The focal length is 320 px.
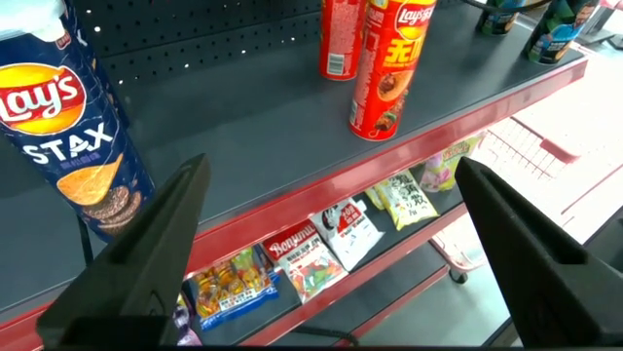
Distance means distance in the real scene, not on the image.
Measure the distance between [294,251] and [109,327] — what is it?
2.218 feet

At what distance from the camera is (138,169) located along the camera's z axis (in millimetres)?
281

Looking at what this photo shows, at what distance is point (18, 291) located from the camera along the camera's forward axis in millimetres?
275

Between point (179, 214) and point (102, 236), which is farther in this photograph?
point (102, 236)

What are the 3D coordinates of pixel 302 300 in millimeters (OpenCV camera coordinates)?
(-20, 263, 693)

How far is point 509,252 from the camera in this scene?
0.308 feet

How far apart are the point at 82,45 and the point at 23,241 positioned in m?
0.217

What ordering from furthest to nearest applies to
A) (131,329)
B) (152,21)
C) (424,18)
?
(152,21) → (424,18) → (131,329)

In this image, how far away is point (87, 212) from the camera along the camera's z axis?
0.868 feet

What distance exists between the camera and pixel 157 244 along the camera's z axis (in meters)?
0.083

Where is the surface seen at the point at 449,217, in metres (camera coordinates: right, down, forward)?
(0.387, 0.108, 0.895)

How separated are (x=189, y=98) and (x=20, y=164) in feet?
0.702

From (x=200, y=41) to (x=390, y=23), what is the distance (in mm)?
315

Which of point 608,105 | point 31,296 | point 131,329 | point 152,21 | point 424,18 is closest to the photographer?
point 131,329

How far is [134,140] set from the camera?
0.407 meters

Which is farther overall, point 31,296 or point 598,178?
point 598,178

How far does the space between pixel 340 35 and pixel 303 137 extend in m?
0.166

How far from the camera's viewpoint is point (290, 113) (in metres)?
0.456

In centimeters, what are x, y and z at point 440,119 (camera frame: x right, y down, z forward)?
(18.6, -8.6, 45.9)

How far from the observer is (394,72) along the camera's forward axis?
0.360m

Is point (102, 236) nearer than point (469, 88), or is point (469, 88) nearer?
point (102, 236)

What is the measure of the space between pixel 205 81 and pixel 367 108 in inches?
10.44

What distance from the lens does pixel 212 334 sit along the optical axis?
63.2 cm
